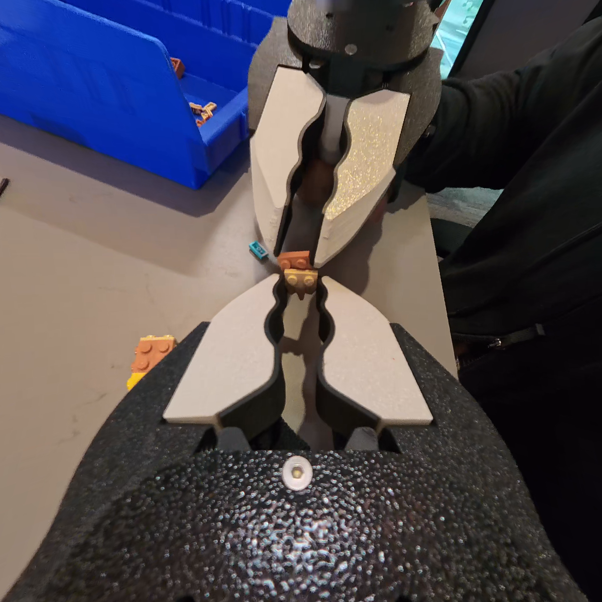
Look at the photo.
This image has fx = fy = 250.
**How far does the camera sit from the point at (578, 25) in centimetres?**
Its depth is about 47.7 cm.

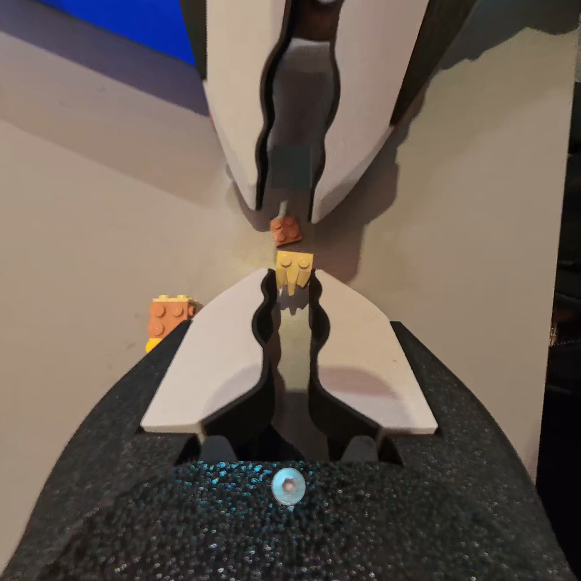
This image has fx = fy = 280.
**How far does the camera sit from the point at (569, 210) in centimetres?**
Its depth is about 20.0 cm.

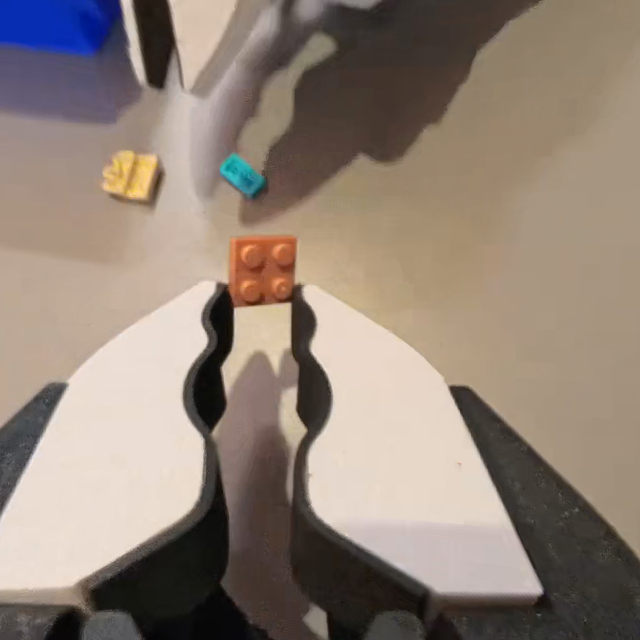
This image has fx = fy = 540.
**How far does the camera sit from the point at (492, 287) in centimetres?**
Its depth is about 18.0 cm.

